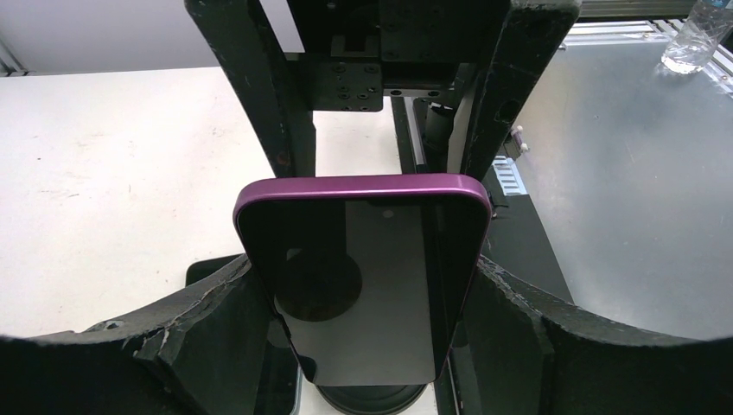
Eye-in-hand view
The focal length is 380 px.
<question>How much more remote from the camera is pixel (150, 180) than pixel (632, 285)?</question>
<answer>3.9 in</answer>
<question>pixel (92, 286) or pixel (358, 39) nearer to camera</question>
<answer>pixel (358, 39)</answer>
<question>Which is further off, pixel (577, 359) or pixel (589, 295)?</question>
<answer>pixel (589, 295)</answer>
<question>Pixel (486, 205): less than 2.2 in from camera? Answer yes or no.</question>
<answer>no</answer>
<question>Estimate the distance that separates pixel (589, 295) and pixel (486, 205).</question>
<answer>13.6 in</answer>
